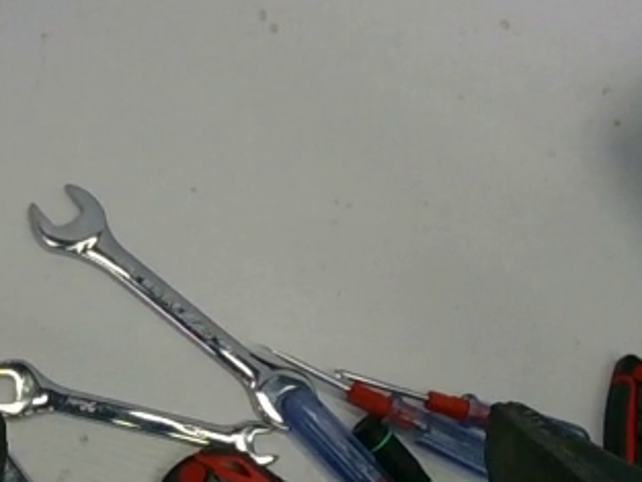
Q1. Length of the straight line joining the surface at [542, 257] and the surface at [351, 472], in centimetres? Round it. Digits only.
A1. 20

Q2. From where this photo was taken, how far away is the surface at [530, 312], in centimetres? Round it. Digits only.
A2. 50

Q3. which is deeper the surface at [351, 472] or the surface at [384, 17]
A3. surface at [384, 17]

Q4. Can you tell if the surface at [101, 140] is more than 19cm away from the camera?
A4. Yes.

